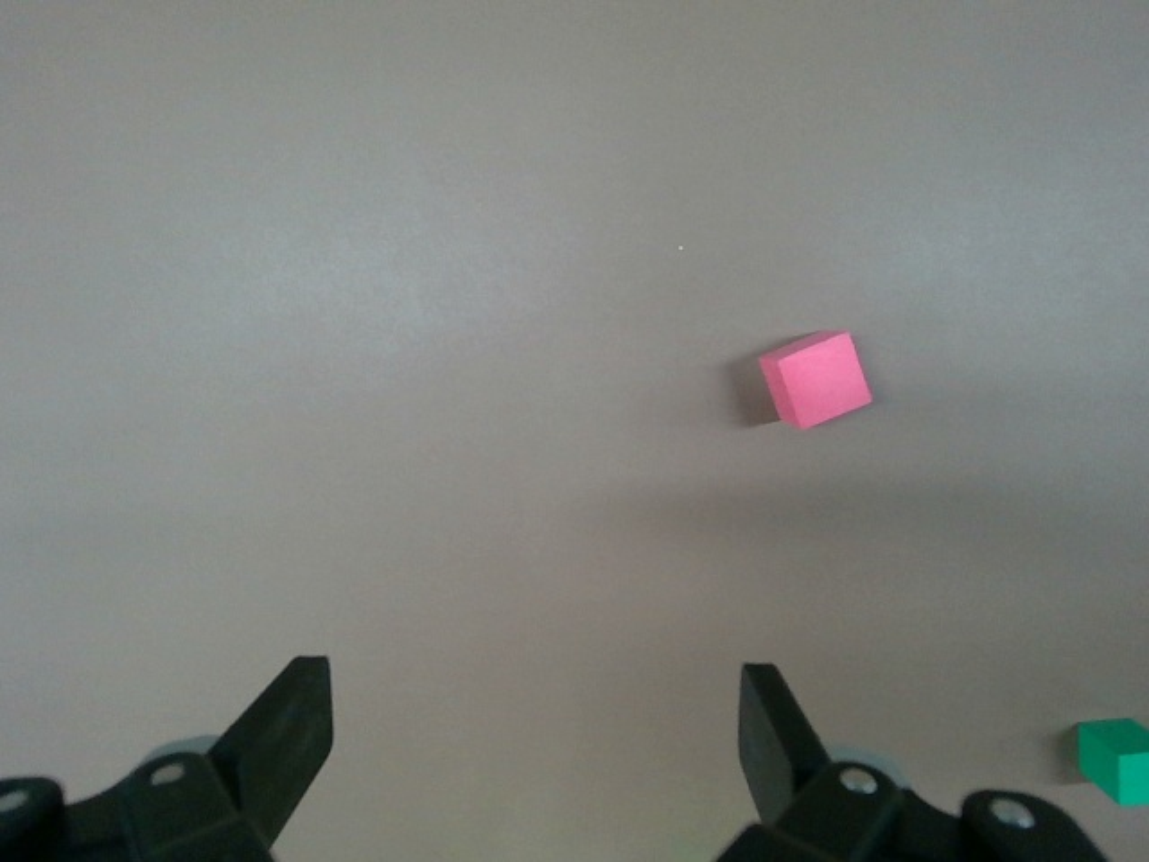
Would the green cube @ <1110, 746> survive a crop that discards the right half of the image?
[A] no
[B] yes
A
If a divider is placed between the pink cube @ <815, 378> and the green cube @ <1110, 746>, on which side of it in the image does the pink cube @ <815, 378> end up, left or right?
[A] left
[B] right
A
